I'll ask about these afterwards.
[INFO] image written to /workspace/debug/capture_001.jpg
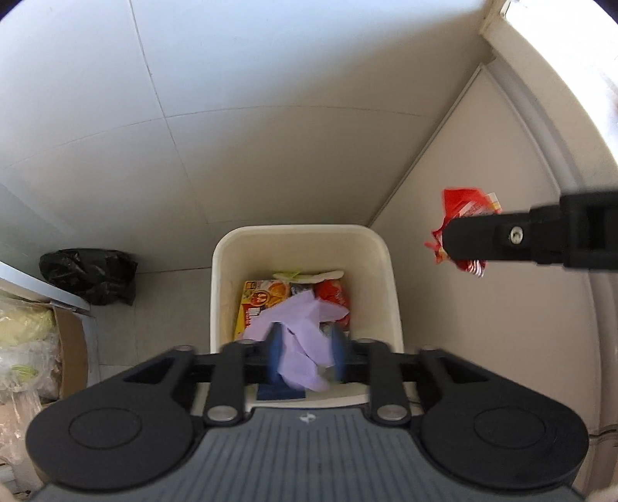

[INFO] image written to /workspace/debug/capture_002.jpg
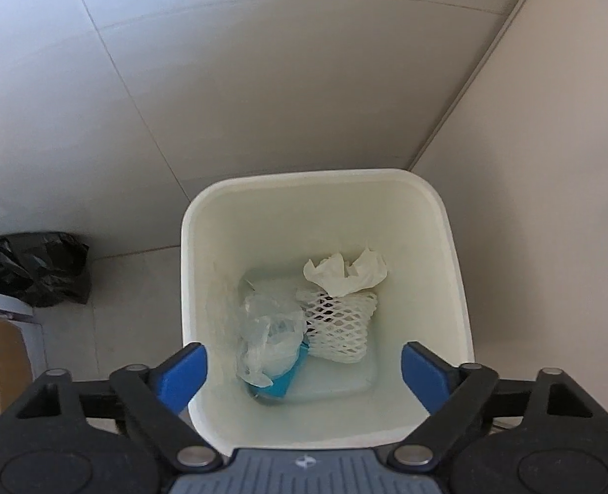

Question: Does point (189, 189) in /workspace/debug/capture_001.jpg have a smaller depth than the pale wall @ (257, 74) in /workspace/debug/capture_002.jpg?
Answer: No.

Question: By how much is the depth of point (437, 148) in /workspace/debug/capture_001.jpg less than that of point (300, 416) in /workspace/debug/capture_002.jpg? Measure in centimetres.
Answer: 5.3 centimeters.

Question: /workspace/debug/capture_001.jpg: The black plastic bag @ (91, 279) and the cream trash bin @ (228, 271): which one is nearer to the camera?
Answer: The cream trash bin.

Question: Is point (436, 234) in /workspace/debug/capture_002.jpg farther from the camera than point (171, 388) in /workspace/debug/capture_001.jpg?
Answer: Yes.

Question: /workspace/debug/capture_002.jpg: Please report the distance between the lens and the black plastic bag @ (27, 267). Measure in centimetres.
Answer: 49.6 centimeters.

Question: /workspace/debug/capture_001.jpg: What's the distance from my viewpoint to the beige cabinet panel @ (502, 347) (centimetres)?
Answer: 24.9 centimeters.

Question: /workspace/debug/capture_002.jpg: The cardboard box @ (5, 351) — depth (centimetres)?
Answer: 47.2 centimeters.

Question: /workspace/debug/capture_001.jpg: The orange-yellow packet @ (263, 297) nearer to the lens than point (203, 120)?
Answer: No.

